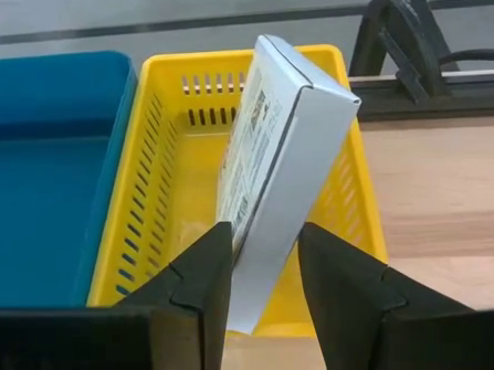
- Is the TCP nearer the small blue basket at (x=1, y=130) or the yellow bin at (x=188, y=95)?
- The yellow bin is nearest.
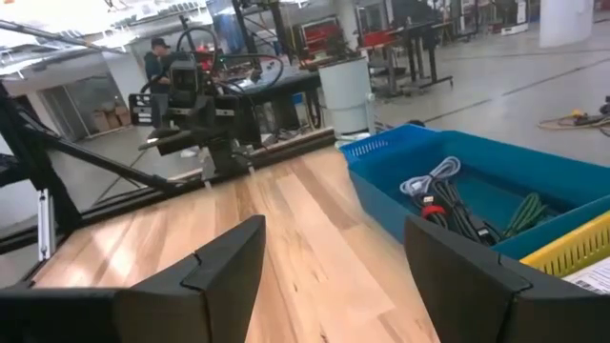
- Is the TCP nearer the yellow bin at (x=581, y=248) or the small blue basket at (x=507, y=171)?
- The yellow bin is nearest.
